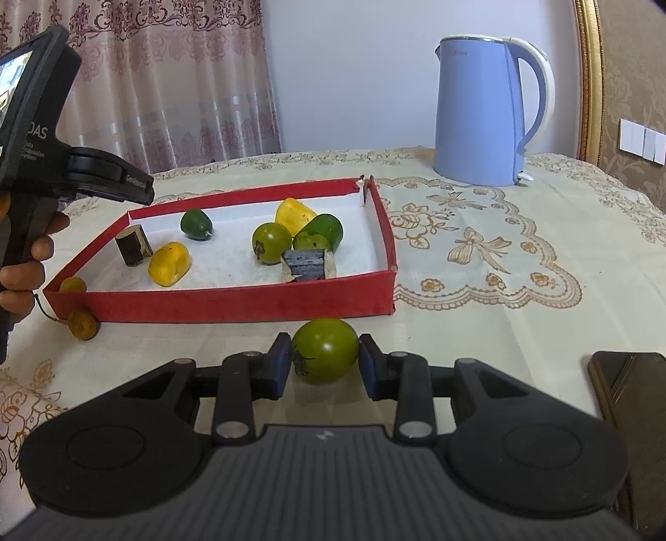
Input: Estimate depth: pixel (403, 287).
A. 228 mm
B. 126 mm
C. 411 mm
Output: A.
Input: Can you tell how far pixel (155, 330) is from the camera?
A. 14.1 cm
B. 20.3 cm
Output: B.
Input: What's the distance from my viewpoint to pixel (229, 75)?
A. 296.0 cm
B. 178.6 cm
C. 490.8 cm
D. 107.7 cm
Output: D.
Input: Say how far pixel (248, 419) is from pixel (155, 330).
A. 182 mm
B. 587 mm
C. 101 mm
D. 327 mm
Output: A.
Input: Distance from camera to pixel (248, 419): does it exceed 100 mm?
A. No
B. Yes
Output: A.
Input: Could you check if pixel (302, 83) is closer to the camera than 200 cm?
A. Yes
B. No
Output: A.
